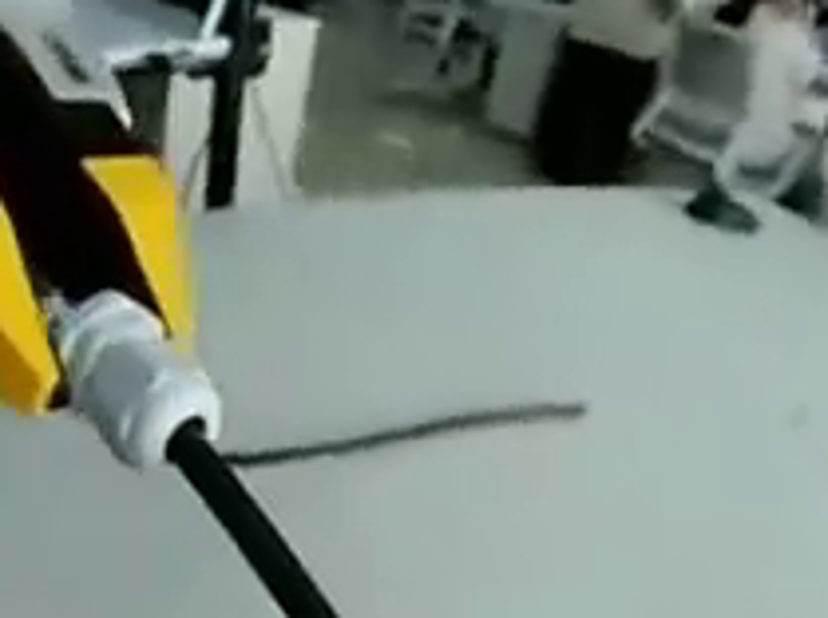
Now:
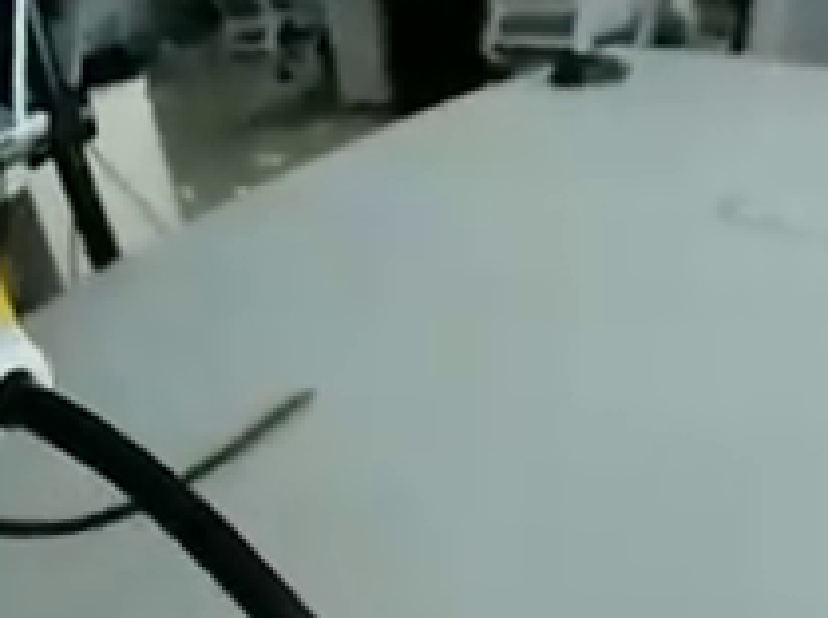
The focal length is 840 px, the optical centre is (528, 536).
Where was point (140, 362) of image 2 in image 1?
[229, 324]
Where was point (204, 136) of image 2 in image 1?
[347, 94]
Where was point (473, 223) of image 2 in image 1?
[571, 326]
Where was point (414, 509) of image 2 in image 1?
[433, 587]
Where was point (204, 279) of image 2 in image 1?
[313, 266]
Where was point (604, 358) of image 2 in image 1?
[641, 515]
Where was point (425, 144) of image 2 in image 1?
[559, 223]
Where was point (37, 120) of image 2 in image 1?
[220, 44]
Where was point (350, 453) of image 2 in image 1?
[393, 509]
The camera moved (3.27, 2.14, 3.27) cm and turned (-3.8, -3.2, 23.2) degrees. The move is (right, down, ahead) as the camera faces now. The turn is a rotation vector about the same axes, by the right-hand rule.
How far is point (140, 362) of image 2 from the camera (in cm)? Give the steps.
Same point in image 1: (229, 324)
Lens distortion: too large to triangulate
Estimated depth ≈ 48.7 cm
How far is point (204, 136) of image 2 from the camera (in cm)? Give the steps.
Same point in image 1: (347, 94)
Lens distortion: too large to triangulate
Estimated depth ≈ 375.0 cm
